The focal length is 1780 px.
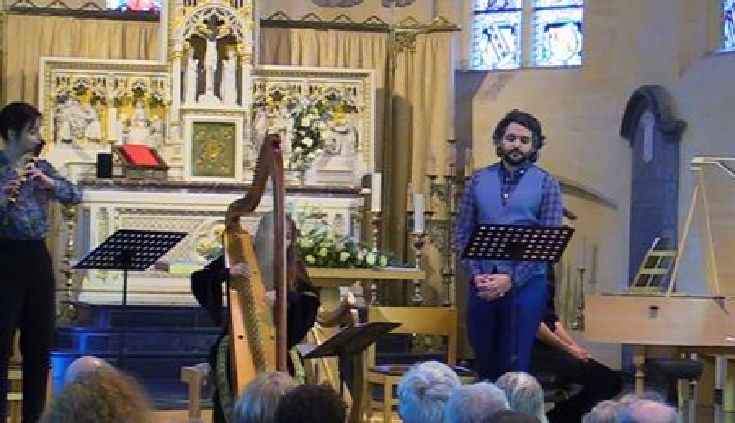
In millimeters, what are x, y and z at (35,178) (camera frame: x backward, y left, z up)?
(-7153, 1320, 130)

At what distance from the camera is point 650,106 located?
16.2 m

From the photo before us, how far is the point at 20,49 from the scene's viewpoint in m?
16.5

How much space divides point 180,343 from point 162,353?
0.56ft

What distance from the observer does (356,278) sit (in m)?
13.4

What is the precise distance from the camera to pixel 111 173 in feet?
49.5

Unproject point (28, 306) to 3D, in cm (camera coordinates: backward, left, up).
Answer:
(-726, 137, -38)

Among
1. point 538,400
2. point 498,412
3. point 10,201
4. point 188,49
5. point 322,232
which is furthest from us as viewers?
point 188,49

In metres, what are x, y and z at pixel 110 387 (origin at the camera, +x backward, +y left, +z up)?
(-4.47, 0.64, -0.44)

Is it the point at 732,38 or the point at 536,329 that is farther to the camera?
the point at 732,38

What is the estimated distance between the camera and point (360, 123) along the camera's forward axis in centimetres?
1607

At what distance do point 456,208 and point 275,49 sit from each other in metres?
2.48

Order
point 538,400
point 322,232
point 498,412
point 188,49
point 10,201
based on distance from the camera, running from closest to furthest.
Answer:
point 498,412 < point 538,400 < point 10,201 < point 322,232 < point 188,49

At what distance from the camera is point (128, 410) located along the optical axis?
4.43 meters

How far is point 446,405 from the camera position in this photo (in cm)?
501

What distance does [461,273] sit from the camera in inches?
693

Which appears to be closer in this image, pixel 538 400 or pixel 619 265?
pixel 538 400

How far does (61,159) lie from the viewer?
51.0 ft

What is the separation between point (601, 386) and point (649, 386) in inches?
157

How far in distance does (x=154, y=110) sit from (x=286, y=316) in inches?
350

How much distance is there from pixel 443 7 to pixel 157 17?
320 centimetres

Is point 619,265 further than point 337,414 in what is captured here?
Yes

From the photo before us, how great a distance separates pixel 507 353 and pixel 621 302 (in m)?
1.83
